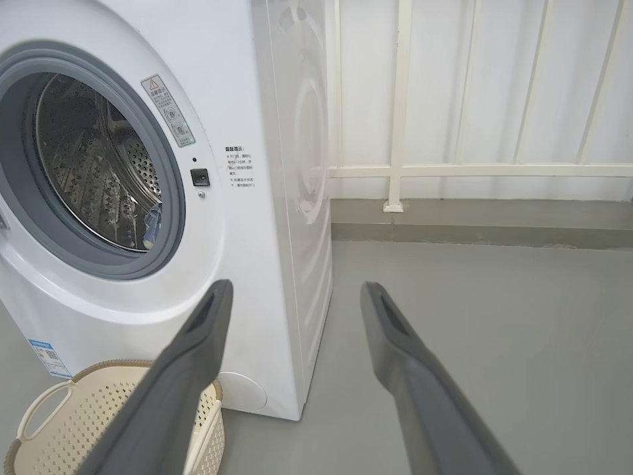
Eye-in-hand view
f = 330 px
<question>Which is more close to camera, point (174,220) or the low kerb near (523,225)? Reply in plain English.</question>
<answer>Comparing how far point (174,220) and the low kerb near (523,225) are from the camera, the nearer is point (174,220).</answer>
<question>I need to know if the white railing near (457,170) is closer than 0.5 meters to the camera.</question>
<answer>Nope.</answer>
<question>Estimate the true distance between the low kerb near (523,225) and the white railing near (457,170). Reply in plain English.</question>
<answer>distance from the low kerb near (523,225) to the white railing near (457,170) is roughly 251 millimeters</answer>
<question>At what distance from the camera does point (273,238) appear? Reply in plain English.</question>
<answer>Point (273,238) has a depth from the camera of 372 millimeters.</answer>
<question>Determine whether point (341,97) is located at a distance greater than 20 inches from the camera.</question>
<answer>Yep.</answer>
